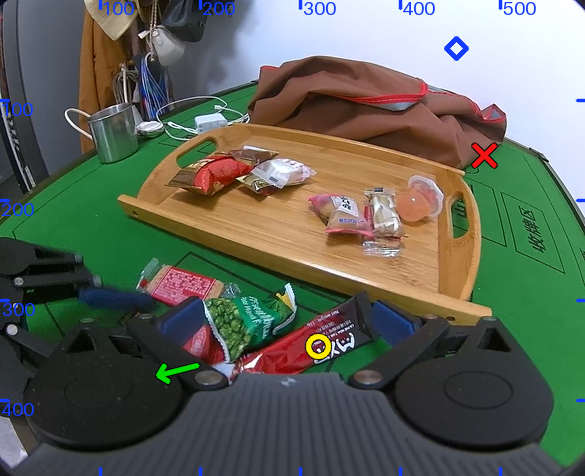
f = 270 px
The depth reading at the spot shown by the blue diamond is 53.1 cm.
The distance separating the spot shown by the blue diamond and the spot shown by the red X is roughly 36.7 cm.
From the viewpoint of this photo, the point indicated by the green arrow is 5.3 cm away.
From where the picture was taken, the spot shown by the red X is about 46.0 cm away.
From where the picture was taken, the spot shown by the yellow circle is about 16.7 cm away.
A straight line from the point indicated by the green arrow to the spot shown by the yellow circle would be 13.2 cm long.
